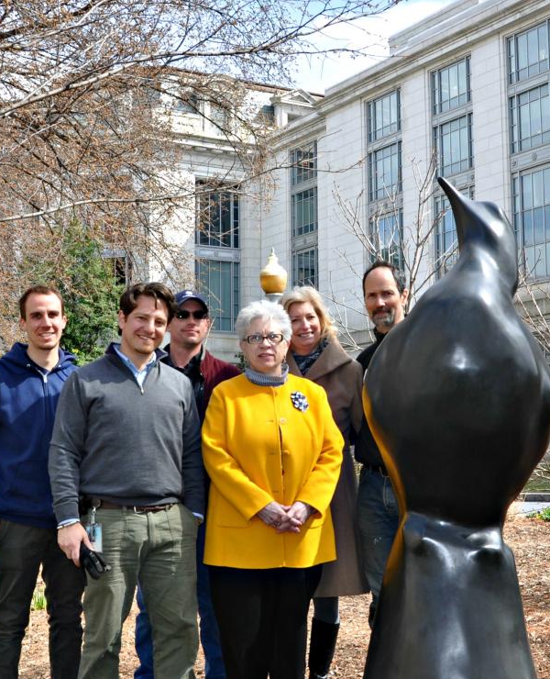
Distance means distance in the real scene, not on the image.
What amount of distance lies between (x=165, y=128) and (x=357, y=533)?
4853mm

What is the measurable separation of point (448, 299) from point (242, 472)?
3.86 ft

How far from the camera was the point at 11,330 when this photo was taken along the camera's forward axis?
10559mm

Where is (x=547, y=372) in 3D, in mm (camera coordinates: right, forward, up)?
(1067, 3699, -128)

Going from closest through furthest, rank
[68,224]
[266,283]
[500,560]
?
[500,560] < [266,283] < [68,224]

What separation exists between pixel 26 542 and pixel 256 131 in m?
4.48

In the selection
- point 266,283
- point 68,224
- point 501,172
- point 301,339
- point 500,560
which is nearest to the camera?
point 500,560

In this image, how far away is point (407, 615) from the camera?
3574 mm

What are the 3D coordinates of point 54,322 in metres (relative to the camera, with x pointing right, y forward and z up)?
(-1.04, 4.42, 0.08)

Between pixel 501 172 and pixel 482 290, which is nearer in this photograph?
pixel 482 290

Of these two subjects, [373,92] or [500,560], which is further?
[373,92]

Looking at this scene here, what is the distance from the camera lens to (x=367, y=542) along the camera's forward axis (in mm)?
4568

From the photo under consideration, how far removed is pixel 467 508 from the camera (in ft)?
11.9

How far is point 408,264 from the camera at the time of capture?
10.0 metres

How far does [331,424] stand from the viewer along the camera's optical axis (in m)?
4.29

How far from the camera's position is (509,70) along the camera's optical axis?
106 ft

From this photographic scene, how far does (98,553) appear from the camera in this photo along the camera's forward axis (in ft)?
12.7

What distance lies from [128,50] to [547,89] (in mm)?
27418

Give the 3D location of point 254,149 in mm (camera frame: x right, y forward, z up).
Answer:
(-171, 7813, 1573)

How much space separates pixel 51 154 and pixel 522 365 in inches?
241

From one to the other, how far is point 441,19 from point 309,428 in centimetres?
3440

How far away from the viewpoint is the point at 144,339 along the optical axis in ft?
13.5

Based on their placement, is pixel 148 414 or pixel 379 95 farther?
pixel 379 95
